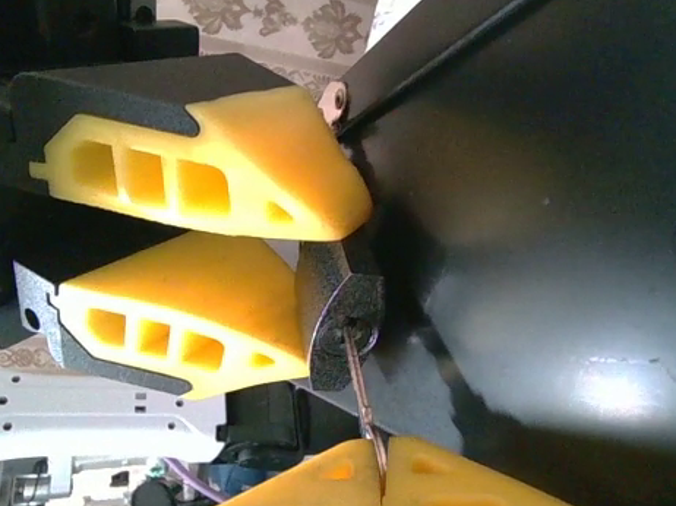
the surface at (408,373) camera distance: 109 millimeters
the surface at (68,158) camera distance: 117 millimeters
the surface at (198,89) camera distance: 113 millimeters
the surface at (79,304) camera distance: 136 millimeters
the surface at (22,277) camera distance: 144 millimeters
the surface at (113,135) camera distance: 112 millimeters
